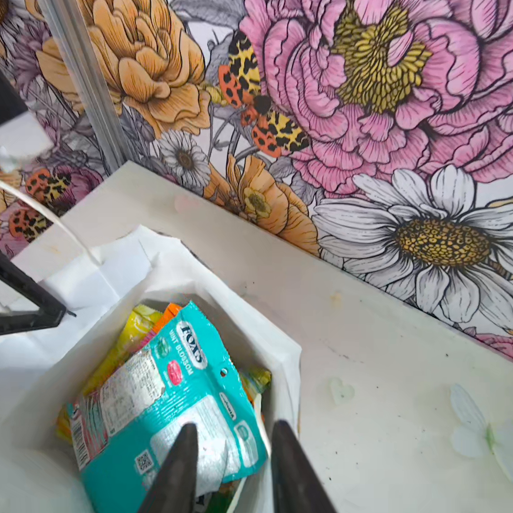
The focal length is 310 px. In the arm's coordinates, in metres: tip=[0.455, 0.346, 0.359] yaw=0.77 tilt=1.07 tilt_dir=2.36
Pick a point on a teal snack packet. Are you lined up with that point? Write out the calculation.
Teal snack packet: pixel (177, 385)
Going straight down, the gripper lands at: (242, 461)
Offset right in the image: about -0.049 m
Offset up in the image: about 0.047 m
Image right, in the arm's axes = (cos(yaw), sin(yaw)) = (cos(0.77), sin(0.77)) = (0.718, 0.696)
Image up, in the arm's axes = (-sin(yaw), cos(yaw)) = (-0.696, 0.718)
Move = offset right * image right + offset up * image up = -0.049 * (0.718, 0.696) + 0.047 * (-0.696, 0.718) = (-0.068, 0.000) m
New position = tip + move = (0.455, 0.346) + (-0.068, 0.000) = (0.387, 0.346) m
Length of the move = sqrt((-0.068)^2 + 0.000^2) = 0.068 m
Lined up (within 0.02 m)? 0.068 >= 0.02, so no
